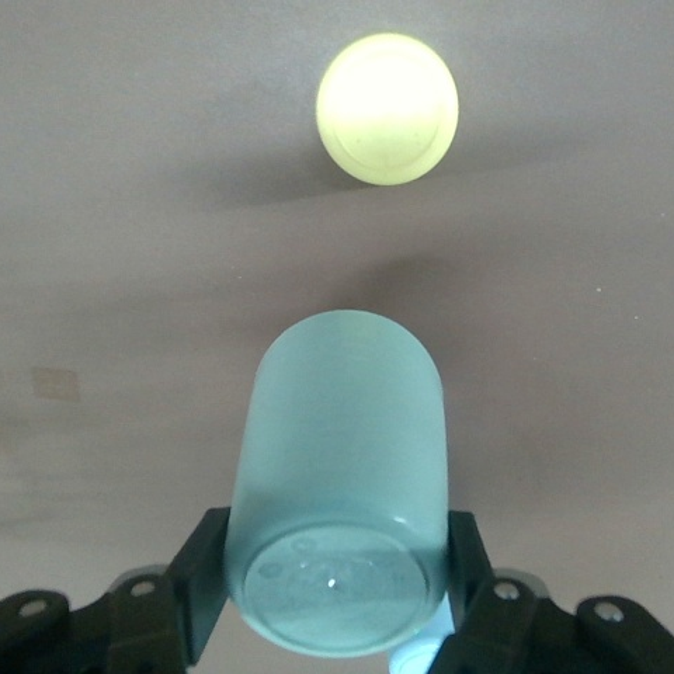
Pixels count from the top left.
**Question:** I need the width of the yellow cup seen at <389, 108>. I need it in inches.
**Answer:** 2.2

**Question:** From this vantage point, how far off is the yellow cup seen at <389, 108> in inches?
**Answer:** 8.3

**Question:** Estimate the true distance between the mint green cup seen at <344, 464> and the yellow cup seen at <389, 108>. I need it in inches.
**Answer:** 5.6

